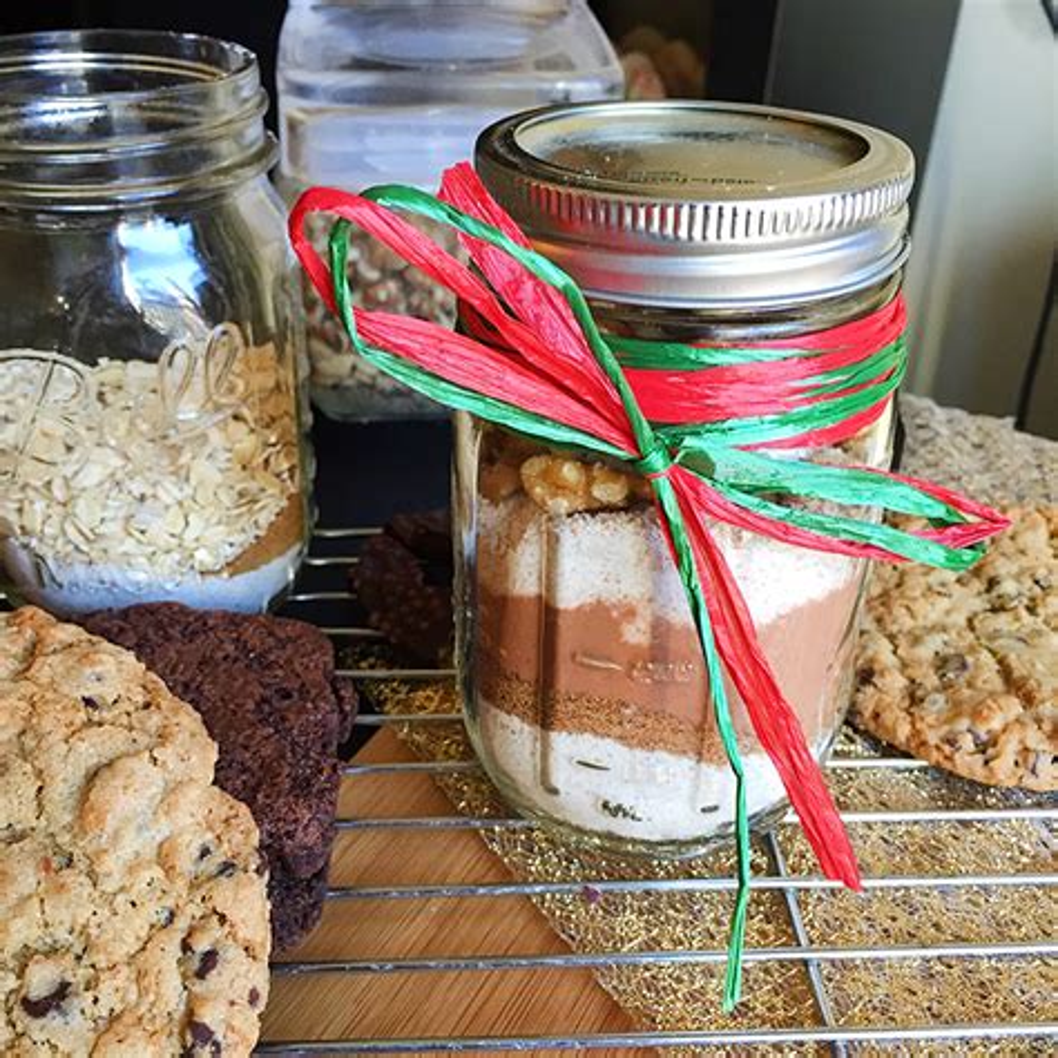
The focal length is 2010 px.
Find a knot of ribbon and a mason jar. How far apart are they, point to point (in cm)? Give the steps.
Knot of ribbon: pixel (666, 438), depth: about 39.0 cm
Mason jar: pixel (597, 525), depth: about 40.7 cm
Difference in the image plane: about 2.1 cm
Depth difference = 40.7 - 39.0 = 1.7 cm
Straight-line distance = sqrt(difference in the image plane^2 + depth difference^2) = sqrt(2.1^2 + 1.7^2) = 2.7 cm
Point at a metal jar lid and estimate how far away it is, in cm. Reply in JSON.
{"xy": [704, 199], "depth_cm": 36.9}
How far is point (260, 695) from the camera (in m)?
0.435
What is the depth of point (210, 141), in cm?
46.2
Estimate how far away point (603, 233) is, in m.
0.374
